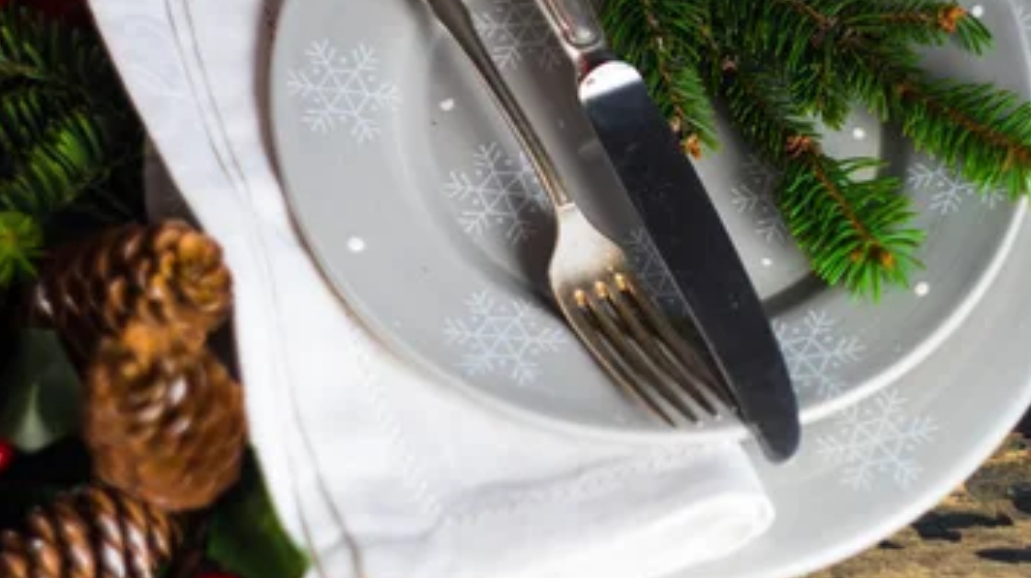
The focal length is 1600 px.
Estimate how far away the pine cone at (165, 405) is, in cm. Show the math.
Opposite edges: (169, 322), (169, 513)
Real size ≈ 6.2 cm
Size in the image = 513 - 322 = 191 px
Depth = focal length × real size / size in the image = 1600 × 6.2 / 191 = 51.9 cm
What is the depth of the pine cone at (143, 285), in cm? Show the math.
Opposite edges: (34, 320), (229, 268)
Real size ≈ 6.7 cm
Size in the image = √((229 - 34)² + (320 - 268)²) = 202 px
Depth = focal length × real size / size in the image = 1600 × 6.7 / 202 = 53.1 cm
